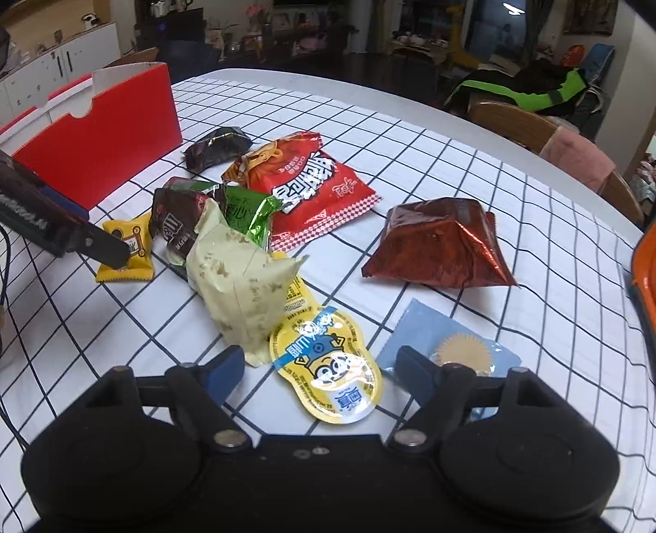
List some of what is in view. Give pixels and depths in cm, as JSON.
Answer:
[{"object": "Minion pouch", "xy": [328, 369], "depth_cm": 15.8}]

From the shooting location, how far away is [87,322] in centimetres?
17.3

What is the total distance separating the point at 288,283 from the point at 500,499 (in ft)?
0.420

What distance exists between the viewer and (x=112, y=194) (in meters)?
0.260

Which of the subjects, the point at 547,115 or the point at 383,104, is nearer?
the point at 383,104

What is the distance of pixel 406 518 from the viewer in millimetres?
36

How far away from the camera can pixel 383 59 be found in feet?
10.830

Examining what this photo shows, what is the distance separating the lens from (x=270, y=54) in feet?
7.934

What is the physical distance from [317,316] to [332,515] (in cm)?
14.0

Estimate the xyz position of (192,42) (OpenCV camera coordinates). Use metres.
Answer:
(-0.538, -0.993, 0.898)

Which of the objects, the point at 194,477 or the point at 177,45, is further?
the point at 177,45

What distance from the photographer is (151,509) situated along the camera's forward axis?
33mm

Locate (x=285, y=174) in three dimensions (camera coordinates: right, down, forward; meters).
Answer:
(-0.028, -0.082, 0.228)

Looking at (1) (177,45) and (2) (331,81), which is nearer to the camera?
(2) (331,81)

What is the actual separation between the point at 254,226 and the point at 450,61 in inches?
165.04

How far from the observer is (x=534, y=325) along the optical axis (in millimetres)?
189

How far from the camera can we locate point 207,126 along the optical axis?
349mm

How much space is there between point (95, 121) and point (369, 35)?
15.582 ft
